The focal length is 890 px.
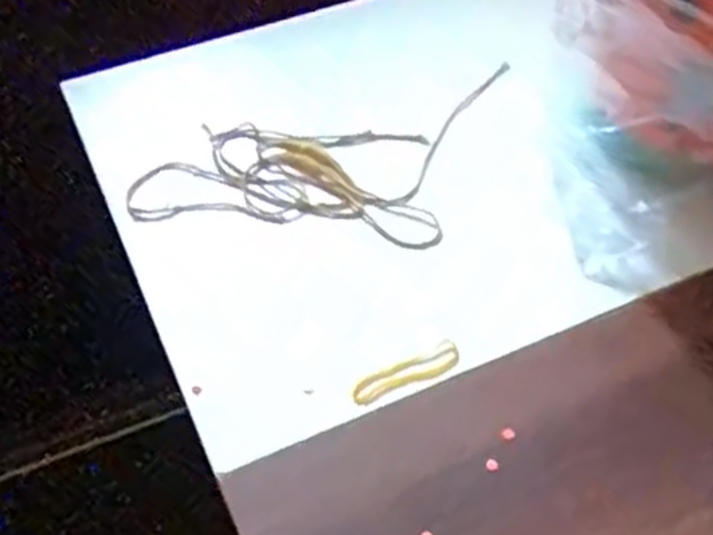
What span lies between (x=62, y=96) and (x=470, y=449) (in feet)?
1.116

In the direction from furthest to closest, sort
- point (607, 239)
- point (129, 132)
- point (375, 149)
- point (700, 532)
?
point (129, 132) → point (375, 149) → point (607, 239) → point (700, 532)

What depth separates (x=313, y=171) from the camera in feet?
1.611

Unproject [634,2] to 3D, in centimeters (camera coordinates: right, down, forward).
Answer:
(12.0, -11.5, 38.1)

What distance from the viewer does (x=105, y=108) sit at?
56.5 centimetres

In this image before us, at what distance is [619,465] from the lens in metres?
0.375

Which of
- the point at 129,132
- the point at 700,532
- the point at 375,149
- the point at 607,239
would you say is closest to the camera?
the point at 700,532

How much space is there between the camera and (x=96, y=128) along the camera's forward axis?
0.566 m

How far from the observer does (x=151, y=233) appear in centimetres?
47.0

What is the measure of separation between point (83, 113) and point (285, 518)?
313 millimetres

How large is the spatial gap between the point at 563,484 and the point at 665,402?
0.208 feet

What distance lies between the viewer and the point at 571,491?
0.368 m

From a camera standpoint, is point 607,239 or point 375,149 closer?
point 607,239

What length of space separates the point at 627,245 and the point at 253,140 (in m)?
0.217

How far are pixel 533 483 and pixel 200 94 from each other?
0.362 metres

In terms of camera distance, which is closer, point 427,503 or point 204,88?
point 427,503

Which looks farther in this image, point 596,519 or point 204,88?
point 204,88

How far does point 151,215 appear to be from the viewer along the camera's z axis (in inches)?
18.75

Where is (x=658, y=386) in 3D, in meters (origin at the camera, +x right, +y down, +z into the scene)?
(0.136, 0.054, 0.396)

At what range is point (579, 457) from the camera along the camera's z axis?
37.7 cm

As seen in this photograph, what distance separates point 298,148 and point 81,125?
0.508ft

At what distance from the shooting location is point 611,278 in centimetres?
44.4

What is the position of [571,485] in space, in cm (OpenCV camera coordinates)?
(9.0, 9.1, 36.9)
